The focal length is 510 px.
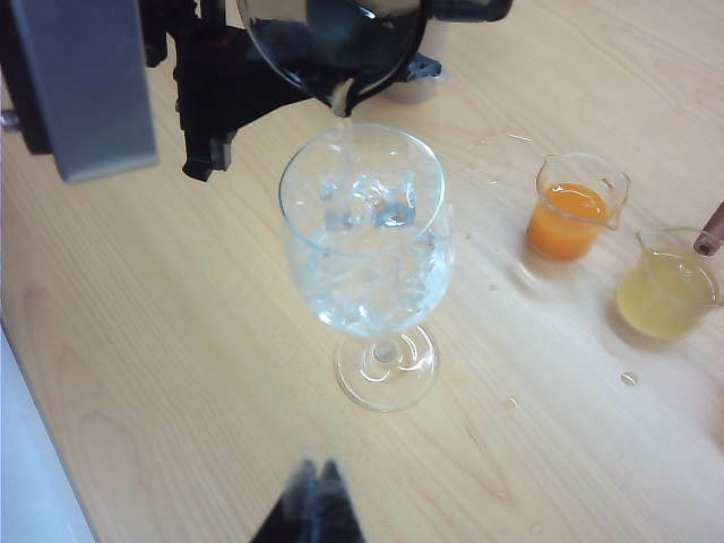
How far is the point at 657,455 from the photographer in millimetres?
327

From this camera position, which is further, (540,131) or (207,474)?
(540,131)

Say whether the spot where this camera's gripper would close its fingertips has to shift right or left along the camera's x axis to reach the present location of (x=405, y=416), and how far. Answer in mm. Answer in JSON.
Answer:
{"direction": "right", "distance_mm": 34}

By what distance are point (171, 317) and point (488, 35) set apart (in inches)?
16.20

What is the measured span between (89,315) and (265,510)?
0.209m

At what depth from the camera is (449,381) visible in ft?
1.181

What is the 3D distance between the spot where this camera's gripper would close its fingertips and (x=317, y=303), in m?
0.131

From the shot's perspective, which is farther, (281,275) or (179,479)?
(281,275)

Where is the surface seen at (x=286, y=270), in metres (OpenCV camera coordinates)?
(-0.066, 0.001, 0.414)

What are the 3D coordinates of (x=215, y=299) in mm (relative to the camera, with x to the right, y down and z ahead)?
(-121, 23, 406)

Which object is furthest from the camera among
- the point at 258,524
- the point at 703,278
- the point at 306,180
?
the point at 703,278

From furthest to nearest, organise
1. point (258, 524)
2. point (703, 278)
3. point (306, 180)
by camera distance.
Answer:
point (703, 278) > point (258, 524) > point (306, 180)

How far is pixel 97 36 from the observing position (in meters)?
0.097

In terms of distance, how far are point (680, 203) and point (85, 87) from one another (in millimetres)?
440

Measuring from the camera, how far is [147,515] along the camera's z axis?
1.096 ft

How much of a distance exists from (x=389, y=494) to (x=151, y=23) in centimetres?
28.7

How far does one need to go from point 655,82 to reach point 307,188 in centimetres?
41.9

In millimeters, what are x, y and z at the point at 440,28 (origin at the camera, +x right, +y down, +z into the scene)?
(61, -205, 440)

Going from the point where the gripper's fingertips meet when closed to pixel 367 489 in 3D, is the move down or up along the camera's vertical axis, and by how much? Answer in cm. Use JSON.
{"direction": "down", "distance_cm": 10.4}

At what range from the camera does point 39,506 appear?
1.122 ft

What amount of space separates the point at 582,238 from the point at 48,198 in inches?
17.98

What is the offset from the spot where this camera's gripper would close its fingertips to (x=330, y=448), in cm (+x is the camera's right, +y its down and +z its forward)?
(-1.6, 8.2, 24.9)

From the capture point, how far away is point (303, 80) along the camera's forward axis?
180 mm

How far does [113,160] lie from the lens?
11.3 cm

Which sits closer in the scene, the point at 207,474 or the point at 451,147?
the point at 207,474

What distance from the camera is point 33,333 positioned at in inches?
15.91

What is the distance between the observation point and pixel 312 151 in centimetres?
21.4
